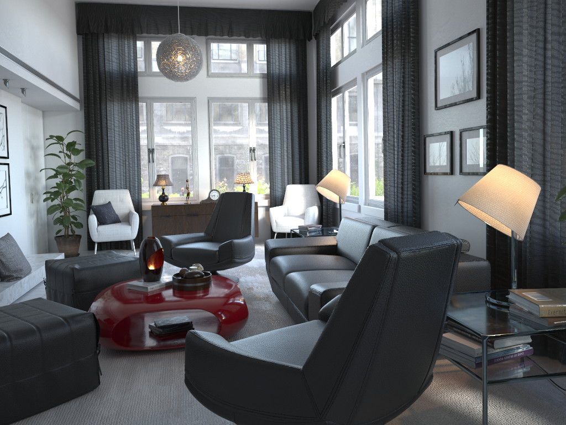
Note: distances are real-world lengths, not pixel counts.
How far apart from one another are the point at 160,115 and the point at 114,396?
201 inches

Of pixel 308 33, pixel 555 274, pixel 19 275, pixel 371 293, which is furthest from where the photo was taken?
pixel 308 33

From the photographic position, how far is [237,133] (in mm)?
7052

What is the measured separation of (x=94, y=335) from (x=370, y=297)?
1537 mm

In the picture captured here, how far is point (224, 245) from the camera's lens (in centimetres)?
413

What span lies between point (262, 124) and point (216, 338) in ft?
18.3

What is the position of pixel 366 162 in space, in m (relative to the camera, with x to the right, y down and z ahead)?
(0.94, -0.34, 5.52)

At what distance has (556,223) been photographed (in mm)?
2486

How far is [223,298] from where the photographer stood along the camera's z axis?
2.87 metres

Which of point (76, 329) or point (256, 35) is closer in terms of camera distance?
point (76, 329)

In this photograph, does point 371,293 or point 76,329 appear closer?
point 371,293

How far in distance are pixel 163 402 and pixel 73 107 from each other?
5.00 m

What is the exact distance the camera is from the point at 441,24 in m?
3.72

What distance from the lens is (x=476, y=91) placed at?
3283 mm

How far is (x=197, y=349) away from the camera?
168 cm

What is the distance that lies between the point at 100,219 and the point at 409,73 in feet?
13.5

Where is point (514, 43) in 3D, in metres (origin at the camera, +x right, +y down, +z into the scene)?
(1.30, -0.84, 2.75)

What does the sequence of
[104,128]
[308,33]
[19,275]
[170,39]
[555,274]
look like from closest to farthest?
[555,274], [19,275], [170,39], [104,128], [308,33]

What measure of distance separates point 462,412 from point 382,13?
11.8 ft

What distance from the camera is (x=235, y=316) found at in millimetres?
2817

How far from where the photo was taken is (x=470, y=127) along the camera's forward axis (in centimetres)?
339

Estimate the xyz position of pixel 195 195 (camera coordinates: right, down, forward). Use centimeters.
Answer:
(-123, 4, 695)
